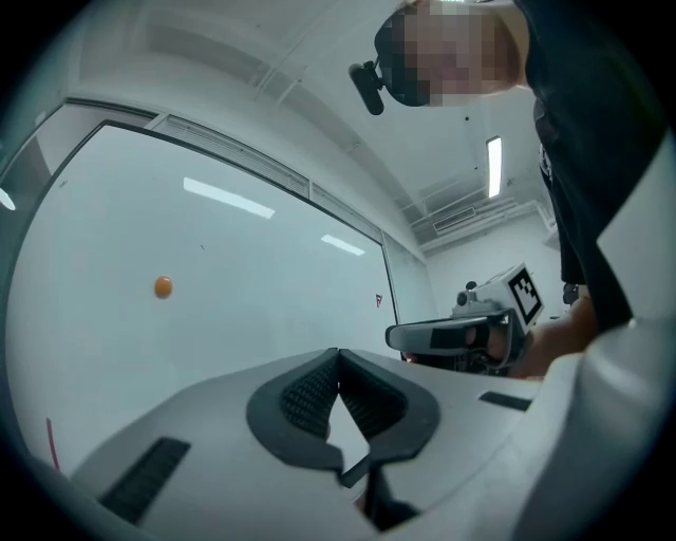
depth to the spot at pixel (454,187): 247 cm
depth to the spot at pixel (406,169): 219 cm
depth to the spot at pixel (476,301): 16 cm
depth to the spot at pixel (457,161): 195 cm
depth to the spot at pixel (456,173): 218 cm
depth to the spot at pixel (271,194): 41 cm
